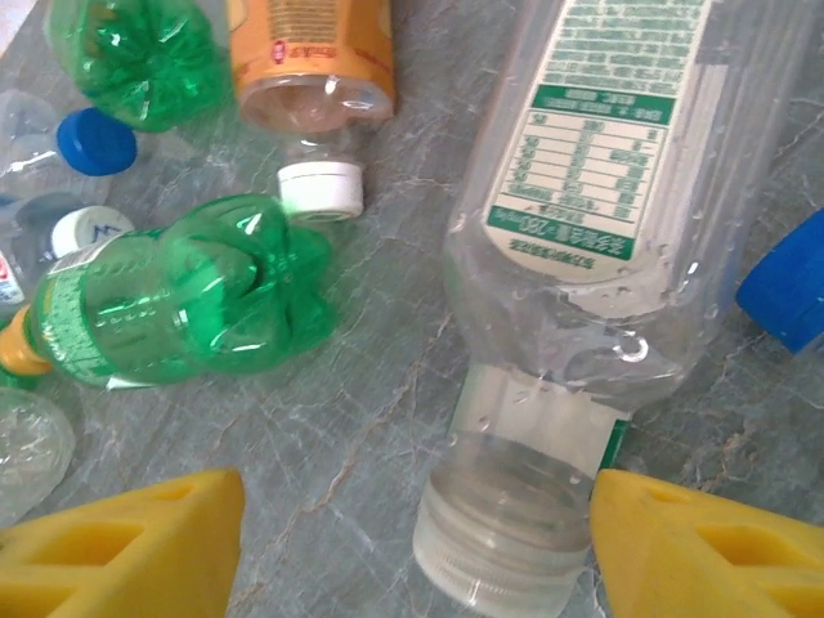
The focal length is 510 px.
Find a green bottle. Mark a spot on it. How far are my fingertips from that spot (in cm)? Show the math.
Where the fingertips would meet: at (419, 494), depth ≈ 9.3 cm
Green bottle: at (210, 292), depth ≈ 15.1 cm
Forward = object depth − fingertip depth = 15.1 − 9.3 = 5.8 cm
Right of the fingertips ≈ -6.3 cm
Down from the fingertips ≈ -3.9 cm
Total distance = √(forward² + right² + down²) = √(5.8² + (-6.3)² + (-3.9)²) = 9.4 cm
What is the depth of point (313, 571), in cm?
18.0
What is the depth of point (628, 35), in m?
0.094
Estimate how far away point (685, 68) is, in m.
0.091
